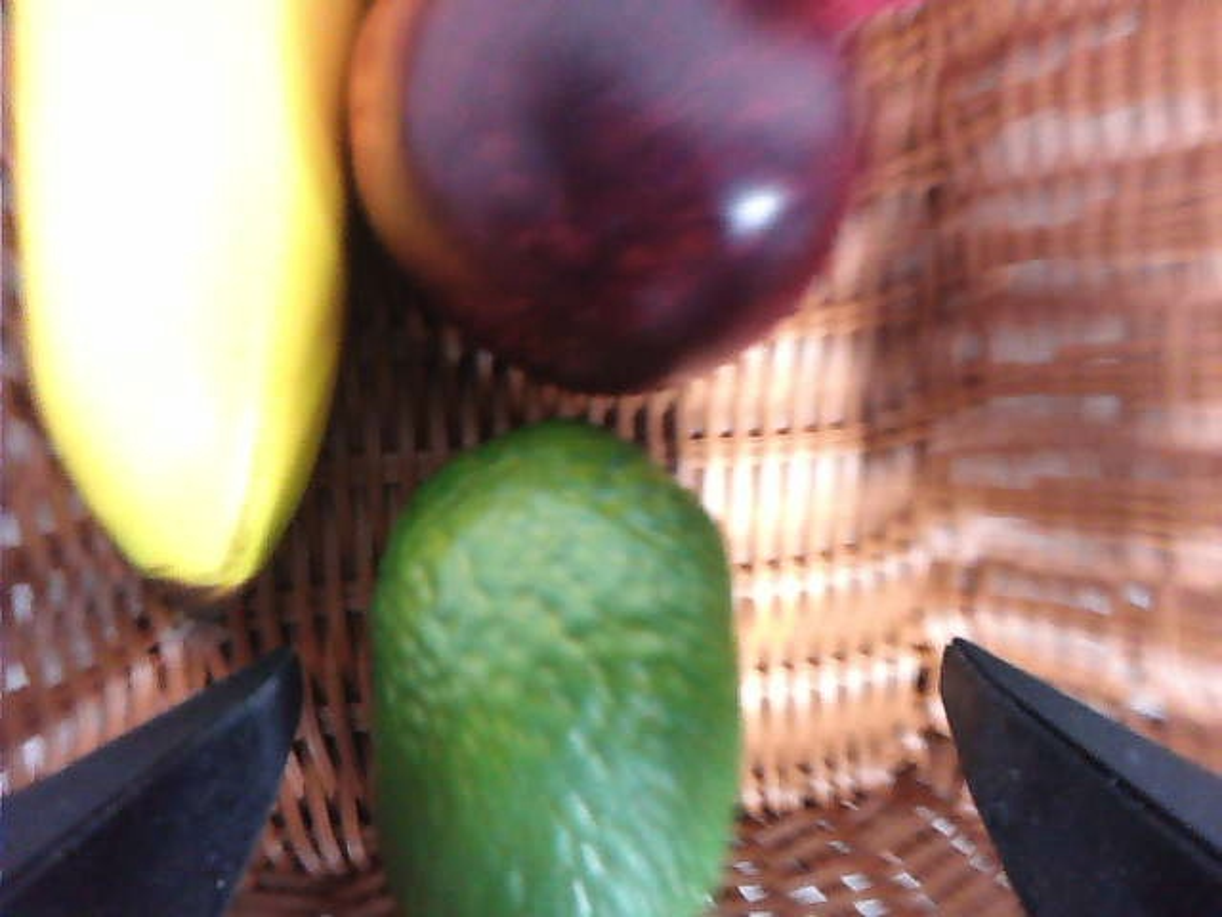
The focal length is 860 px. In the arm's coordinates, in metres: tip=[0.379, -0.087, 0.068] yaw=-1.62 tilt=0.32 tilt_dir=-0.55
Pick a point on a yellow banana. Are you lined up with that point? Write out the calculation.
Yellow banana: at (182, 287)
Where the gripper would land: (632, 667)
Offset right in the image ~ -0.057 m
Offset up in the image ~ 0.052 m
Image right, in the arm's axes = (cos(yaw), sin(yaw)) = (cos(-1.62), sin(-1.62)) = (-0.049, -0.999)
Image up, in the arm's axes = (-sin(yaw), cos(yaw)) = (0.999, -0.049)
Move = offset right * image right + offset up * image up = -0.057 * (-0.049, -0.999) + 0.052 * (0.999, -0.049) = (0.055, 0.054) m
New position = tip + move = (0.379, -0.087) + (0.055, 0.054) = (0.434, -0.033) m
Distance to move = sqrt(0.055**2 + 0.054**2) = 0.077 m
Lined up (within 0.02 m)? 0.077 >= 0.02, so no
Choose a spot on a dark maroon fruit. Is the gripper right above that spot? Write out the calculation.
Dark maroon fruit: at (611, 170)
Where the gripper would land: (632, 667)
Offset right in the image ~ -0.007 m
Offset up in the image ~ 0.063 m
Image right, in the arm's axes = (cos(yaw), sin(yaw)) = (cos(-1.62), sin(-1.62)) = (-0.049, -0.999)
Image up, in the arm's axes = (-sin(yaw), cos(yaw)) = (0.999, -0.049)
Move = offset right * image right + offset up * image up = -0.007 * (-0.049, -0.999) + 0.063 * (0.999, -0.049) = (0.063, 0.004) m
New position = tip + move = (0.379, -0.087) + (0.063, 0.004) = (0.442, -0.083) m
Distance to move = sqrt(0.063**2 + 0.004**2) = 0.063 m
Lined up (within 0.02 m)? 0.063 >= 0.02, so no
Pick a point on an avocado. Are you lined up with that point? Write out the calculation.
Avocado: at (552, 688)
Where the gripper would land: (632, 667)
Offset right in the image ~ -0.013 m
Offset up in the image ~ 0.004 m
Image right, in the arm's axes = (cos(yaw), sin(yaw)) = (cos(-1.62), sin(-1.62)) = (-0.049, -0.999)
Image up, in the arm's axes = (-sin(yaw), cos(yaw)) = (0.999, -0.049)
Move = offset right * image right + offset up * image up = -0.013 * (-0.049, -0.999) + 0.004 * (0.999, -0.049) = (0.005, 0.013) m
New position = tip + move = (0.379, -0.087) + (0.005, 0.013) = (0.384, -0.074) m
Distance to move = sqrt(0.005**2 + 0.013**2) = 0.014 m
Lined up (within 0.02 m)? 0.014 < 0.02, so yes
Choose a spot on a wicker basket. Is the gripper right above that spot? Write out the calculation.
Wicker basket: at (991, 383)
Where the gripper would land: (632, 667)
Offset right in the image ~ 0.066 m
Offset up in the image ~ 0.040 m
Image right, in the arm's axes = (cos(yaw), sin(yaw)) = (cos(-1.62), sin(-1.62)) = (-0.049, -0.999)
Image up, in the arm's axes = (-sin(yaw), cos(yaw)) = (0.999, -0.049)
Move = offset right * image right + offset up * image up = 0.066 * (-0.049, -0.999) + 0.040 * (0.999, -0.049) = (0.037, -0.068) m
New position = tip + move = (0.379, -0.087) + (0.037, -0.068) = (0.416, -0.155) m
Distance to move = sqrt(0.037**2 + (-0.068)**2) = 0.077 m
Lined up (within 0.02 m)? 0.077 >= 0.02, so no
